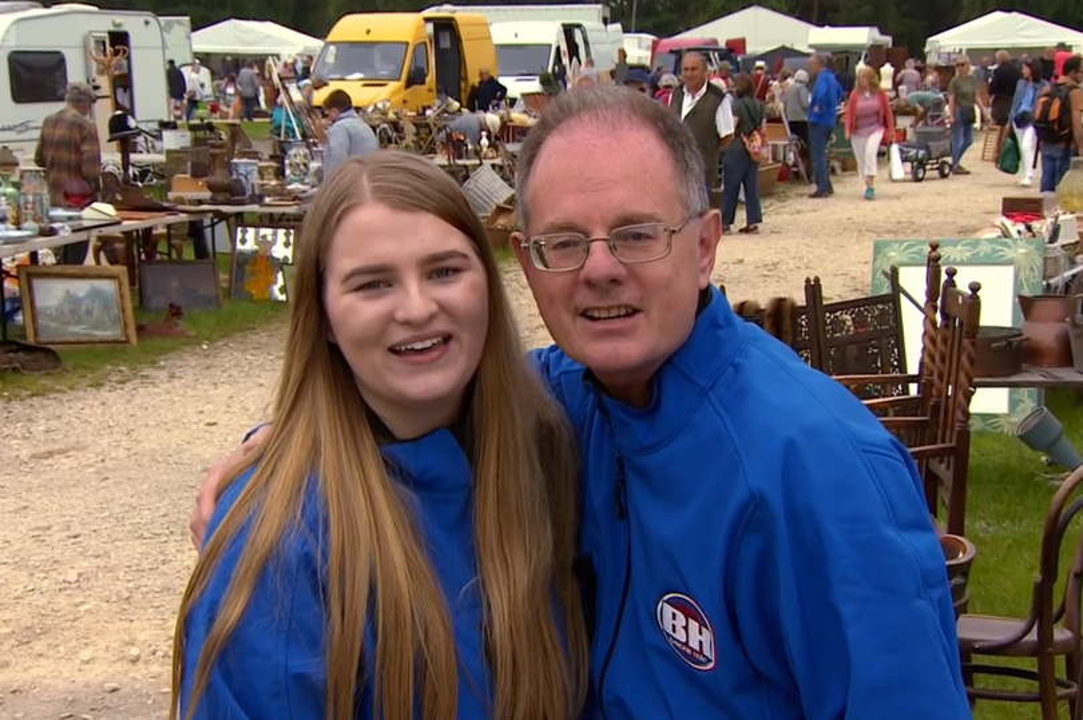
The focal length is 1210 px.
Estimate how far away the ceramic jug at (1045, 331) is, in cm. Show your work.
Edge pixels: (1045, 294), (1045, 367)
Actual span ≈ 29.4 cm
Apparent span = 367 - 294 = 73 px
Distance = focal length * actual span / apparent span = 1210 * 29.4 / 73 = 487.3 cm
